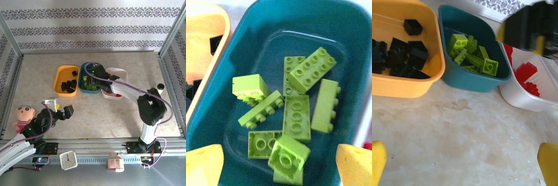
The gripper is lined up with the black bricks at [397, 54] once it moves 4 inches left and 1 inch up.
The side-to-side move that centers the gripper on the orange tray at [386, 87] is 4 inches left.
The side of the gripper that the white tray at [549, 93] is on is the right.
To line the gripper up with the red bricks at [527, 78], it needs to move 7 inches right.
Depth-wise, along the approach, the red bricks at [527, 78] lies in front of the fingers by 13 inches.
